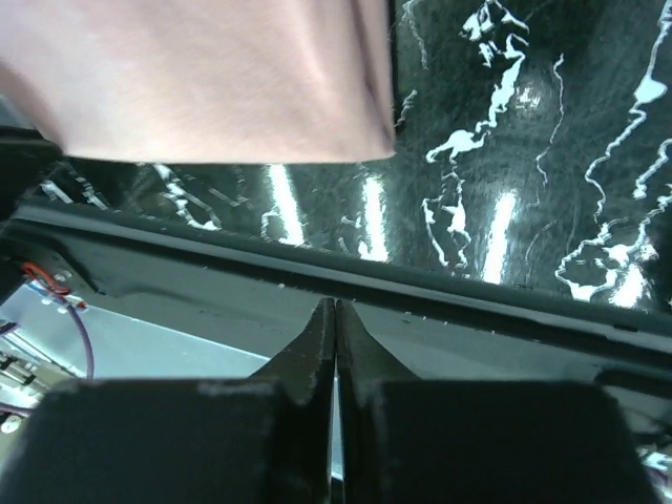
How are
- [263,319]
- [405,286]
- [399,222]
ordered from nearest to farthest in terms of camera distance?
[399,222]
[405,286]
[263,319]

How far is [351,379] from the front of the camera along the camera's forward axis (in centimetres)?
8.0

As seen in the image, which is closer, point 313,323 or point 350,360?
point 350,360

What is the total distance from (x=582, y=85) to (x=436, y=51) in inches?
1.81

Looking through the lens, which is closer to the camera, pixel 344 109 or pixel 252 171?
pixel 344 109

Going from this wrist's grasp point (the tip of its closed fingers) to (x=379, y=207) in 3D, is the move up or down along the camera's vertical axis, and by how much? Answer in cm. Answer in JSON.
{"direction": "up", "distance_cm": 4.2}

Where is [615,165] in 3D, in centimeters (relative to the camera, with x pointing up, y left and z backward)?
(3.1, -9.5, -14.0)

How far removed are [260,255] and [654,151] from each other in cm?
20.4

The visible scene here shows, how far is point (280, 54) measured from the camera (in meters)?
0.131

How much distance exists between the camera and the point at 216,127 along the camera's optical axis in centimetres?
15.7

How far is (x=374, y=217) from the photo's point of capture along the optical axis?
7.86 inches

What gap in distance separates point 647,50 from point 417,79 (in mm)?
65

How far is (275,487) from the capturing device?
0.039 metres

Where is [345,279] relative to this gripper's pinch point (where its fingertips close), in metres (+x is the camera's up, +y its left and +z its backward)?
(0.005, -0.005, -0.103)

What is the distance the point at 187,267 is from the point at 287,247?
0.102 metres

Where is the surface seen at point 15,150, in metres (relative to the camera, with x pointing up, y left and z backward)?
(0.051, 0.157, -0.196)

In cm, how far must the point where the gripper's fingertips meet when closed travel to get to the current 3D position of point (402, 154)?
6.9

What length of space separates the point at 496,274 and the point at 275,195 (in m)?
0.117

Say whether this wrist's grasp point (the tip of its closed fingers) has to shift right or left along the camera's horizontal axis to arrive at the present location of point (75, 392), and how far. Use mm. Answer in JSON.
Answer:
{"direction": "left", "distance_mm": 21}

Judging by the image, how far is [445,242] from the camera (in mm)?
195

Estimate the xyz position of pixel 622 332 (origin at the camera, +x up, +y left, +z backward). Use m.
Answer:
(-0.039, -0.145, -0.209)

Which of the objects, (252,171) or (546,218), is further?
(252,171)

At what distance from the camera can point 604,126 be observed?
0.131 meters

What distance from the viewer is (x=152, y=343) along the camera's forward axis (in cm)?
47.8

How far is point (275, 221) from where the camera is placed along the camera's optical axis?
0.750 feet

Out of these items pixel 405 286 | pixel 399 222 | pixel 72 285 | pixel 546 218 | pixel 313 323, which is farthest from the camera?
pixel 72 285

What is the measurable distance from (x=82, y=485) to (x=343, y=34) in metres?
0.131
